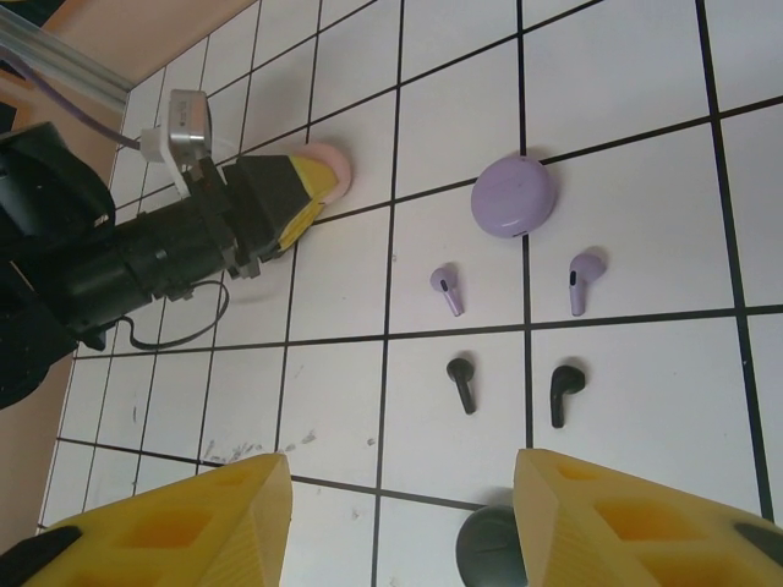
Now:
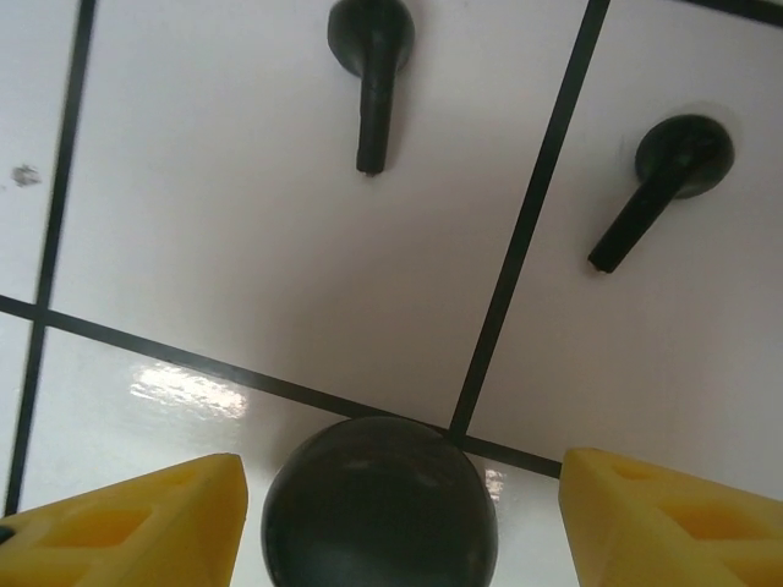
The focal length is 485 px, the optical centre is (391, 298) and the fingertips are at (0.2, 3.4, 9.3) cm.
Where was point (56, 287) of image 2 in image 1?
[382, 479]
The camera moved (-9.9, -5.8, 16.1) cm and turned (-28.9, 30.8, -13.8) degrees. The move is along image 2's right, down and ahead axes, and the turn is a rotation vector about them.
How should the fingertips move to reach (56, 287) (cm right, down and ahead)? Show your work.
Match in image 1: (382, 479)
Lens distortion: small
Without the rotation = (382, 479) rotated by (28.9, -30.8, 13.8) degrees = (75, 187)
Disparity in y = 187 − 287 = -100 px
Pixels from centre = 187 − 298 = -111 px
Depth = (focal length × move down − pixels from centre × move ahead) ÷ disparity = (485 × (-5.8) − (-111) × 16.1) ÷ (-100) = (-2813 − (-1787.1)) ÷ (-100) = -1025.9 ÷ (-100) = 10.3 cm
Right of the camera = (x − centre x) × depth ÷ focal length = (56 − 391) × 10.3 ÷ 485 = -7.1 cm
Down from the camera = (y − centre y) × depth ÷ focal length = (287 − 298) × 10.3 ÷ 485 = -0.2 cm
Offset = (right, down, depth) − fingertips = (-7.1, -0.2, 10.3) − (0.2, 3.4, 9.3) = (-7.3, -3.6, 1.0) cm
Between the fingers? no
